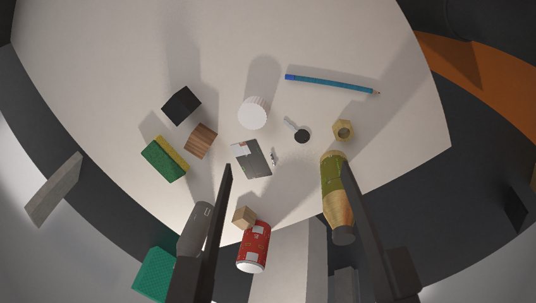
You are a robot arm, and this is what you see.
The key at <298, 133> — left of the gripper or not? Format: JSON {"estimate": false}
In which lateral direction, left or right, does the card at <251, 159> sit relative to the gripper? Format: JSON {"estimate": "left"}
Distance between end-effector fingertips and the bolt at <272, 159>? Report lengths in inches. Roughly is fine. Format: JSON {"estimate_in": 8}
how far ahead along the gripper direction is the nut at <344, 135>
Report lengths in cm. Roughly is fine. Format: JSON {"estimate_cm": 16}
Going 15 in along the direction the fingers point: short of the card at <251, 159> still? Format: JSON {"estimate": false}
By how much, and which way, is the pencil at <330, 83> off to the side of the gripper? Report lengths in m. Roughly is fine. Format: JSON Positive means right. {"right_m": 0.07}
